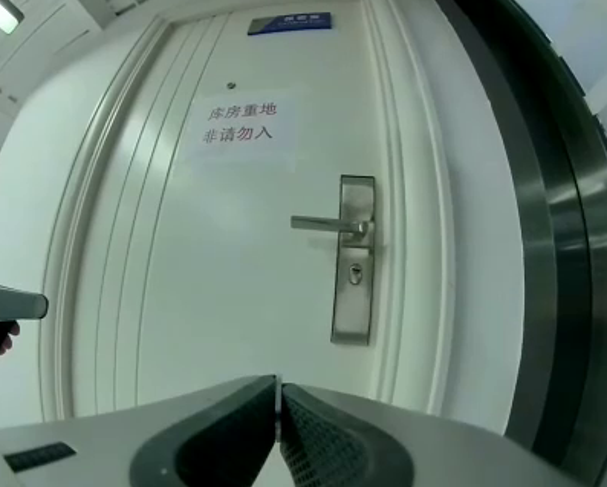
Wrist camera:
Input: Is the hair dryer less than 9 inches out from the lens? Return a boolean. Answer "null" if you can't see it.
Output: null
Input: How far apart, point to point, are the keyhole at pixel (355, 277) and the spot at pixel (266, 166)? Answer "null" if you can't see it.
Output: 12.3 inches.
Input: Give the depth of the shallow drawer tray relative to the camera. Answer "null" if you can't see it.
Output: null
Input: How far is it from the spot at pixel (301, 98) over to the spot at pixel (401, 63)?
Output: 11.2 inches.
